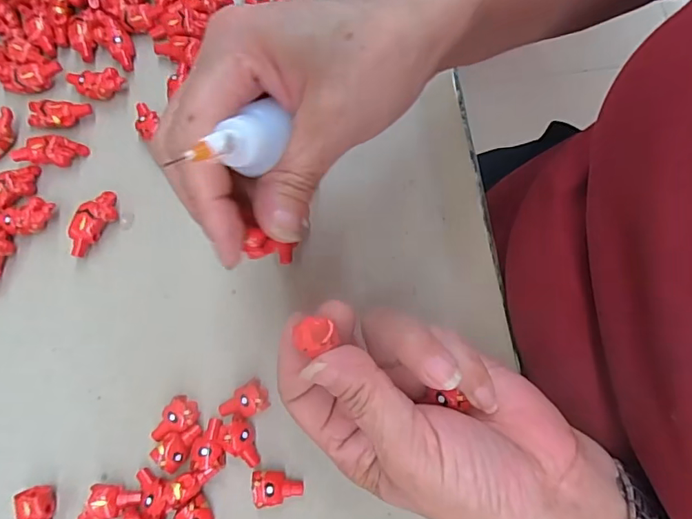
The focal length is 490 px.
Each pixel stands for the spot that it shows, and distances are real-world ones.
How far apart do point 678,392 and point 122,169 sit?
30.6cm

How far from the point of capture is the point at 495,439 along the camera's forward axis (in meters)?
0.187

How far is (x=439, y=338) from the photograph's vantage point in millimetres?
204

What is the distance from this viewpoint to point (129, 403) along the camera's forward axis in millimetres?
268

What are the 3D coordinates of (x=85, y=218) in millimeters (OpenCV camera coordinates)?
(-150, -24, 283)

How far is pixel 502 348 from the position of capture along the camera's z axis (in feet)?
0.912

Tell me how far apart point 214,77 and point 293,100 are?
29 mm

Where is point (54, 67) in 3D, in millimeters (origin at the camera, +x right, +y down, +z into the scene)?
(-190, -125, 319)

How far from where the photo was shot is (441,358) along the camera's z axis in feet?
0.640

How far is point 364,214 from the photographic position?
30.2cm

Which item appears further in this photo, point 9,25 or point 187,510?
point 9,25

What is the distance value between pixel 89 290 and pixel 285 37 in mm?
202

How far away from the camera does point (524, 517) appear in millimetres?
180

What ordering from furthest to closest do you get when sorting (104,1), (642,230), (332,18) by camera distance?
(104,1)
(642,230)
(332,18)

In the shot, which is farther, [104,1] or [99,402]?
[104,1]

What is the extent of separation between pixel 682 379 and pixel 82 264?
0.997 feet

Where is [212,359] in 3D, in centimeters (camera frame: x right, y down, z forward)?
(-7.3, 5.5, 26.9)

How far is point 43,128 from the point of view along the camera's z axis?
314mm

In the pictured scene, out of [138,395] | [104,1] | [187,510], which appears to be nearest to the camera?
[187,510]

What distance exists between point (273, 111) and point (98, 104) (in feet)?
0.658

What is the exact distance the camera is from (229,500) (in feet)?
0.832

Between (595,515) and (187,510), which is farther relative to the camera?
(187,510)

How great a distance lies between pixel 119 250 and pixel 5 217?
0.222 feet
